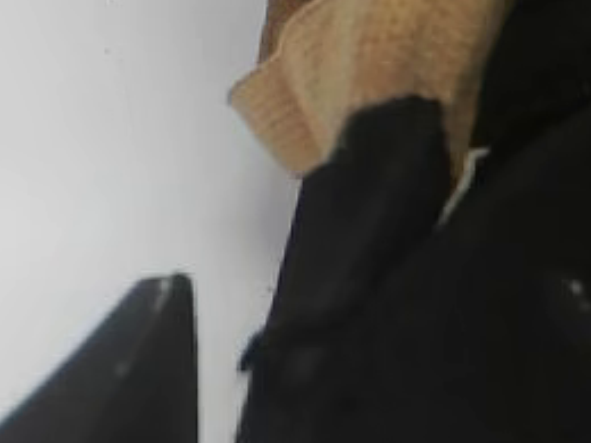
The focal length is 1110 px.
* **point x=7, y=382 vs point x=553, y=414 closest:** Point x=553, y=414.
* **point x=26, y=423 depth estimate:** 9 cm.
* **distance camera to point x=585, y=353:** 10 cm.
